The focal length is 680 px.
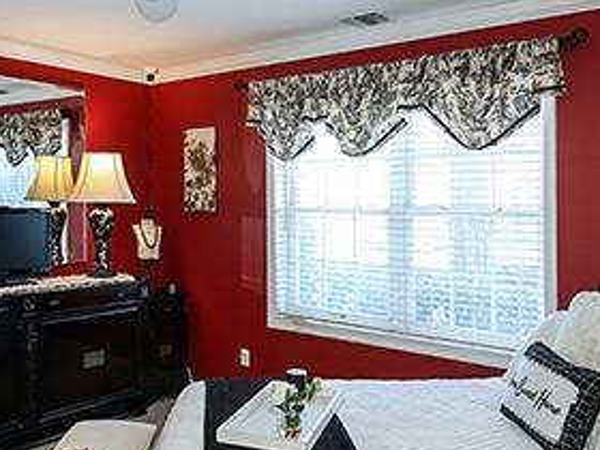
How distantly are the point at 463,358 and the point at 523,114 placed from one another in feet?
4.34

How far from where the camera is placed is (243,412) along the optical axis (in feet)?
7.64

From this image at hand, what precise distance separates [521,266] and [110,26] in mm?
2628

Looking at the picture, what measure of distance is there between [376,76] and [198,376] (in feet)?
8.25

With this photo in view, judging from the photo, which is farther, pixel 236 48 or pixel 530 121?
pixel 236 48

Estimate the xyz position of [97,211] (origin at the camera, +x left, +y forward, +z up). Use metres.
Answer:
(1.41, 4.61, 0.10)

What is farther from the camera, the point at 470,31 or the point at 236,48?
the point at 236,48

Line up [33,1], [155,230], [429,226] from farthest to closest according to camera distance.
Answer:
[155,230]
[429,226]
[33,1]

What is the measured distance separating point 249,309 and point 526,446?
274cm

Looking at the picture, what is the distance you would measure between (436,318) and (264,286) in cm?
124

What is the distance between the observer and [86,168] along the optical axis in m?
4.43

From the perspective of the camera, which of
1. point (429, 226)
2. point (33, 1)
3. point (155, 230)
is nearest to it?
point (33, 1)

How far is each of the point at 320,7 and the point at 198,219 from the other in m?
1.93

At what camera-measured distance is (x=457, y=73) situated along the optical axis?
3.73 meters

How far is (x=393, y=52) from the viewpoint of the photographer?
411cm

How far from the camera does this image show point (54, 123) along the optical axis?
14.7 ft

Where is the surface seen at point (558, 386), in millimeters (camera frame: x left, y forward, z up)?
(-825, 2283, -526)

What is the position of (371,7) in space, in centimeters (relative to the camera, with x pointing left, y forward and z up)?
(-36, 372, 114)

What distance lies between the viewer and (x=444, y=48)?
3.92m

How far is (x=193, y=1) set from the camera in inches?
136

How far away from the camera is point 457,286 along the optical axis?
3.88 meters

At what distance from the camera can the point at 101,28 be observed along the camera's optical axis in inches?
154
